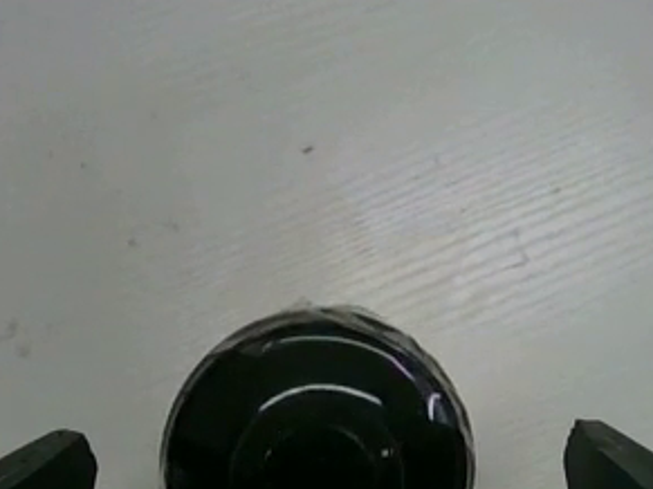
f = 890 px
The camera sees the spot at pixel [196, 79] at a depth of 28.1cm.
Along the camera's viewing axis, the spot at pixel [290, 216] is 27.4cm out.
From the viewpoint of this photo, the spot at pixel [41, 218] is 27.5cm away.
